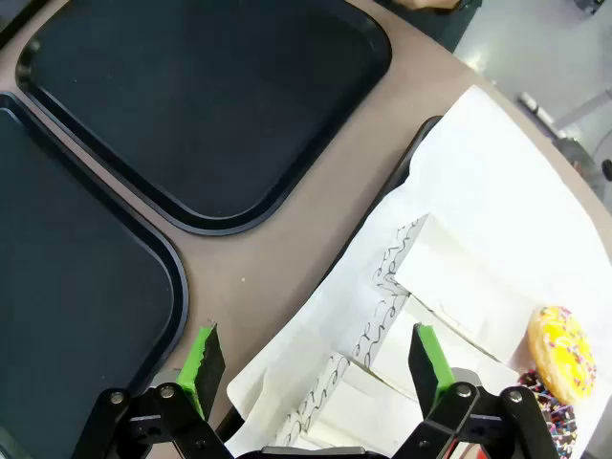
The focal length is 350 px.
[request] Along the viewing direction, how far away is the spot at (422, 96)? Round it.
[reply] 0.27 m
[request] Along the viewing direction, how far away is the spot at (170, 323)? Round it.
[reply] 0.24 m
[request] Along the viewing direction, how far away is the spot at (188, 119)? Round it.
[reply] 0.27 m
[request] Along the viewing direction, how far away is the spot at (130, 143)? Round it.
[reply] 0.26 m
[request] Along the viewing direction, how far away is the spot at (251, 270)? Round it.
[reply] 0.25 m
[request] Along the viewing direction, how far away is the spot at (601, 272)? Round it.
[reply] 0.24 m
